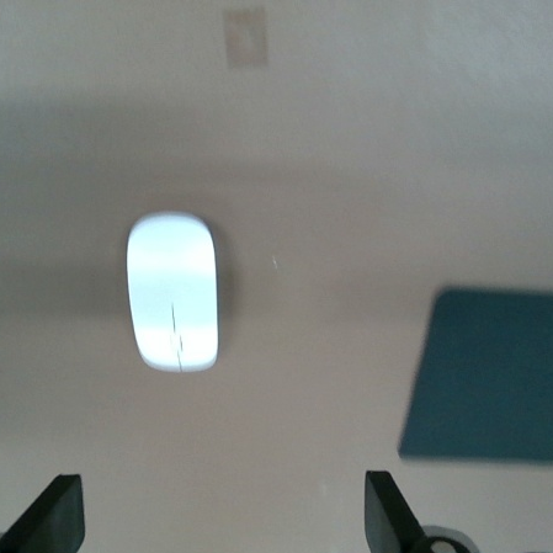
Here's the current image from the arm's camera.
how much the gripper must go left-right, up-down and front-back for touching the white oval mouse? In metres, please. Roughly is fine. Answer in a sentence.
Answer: The white oval mouse is 0.05 m left, 0.07 m up and 0.16 m forward.
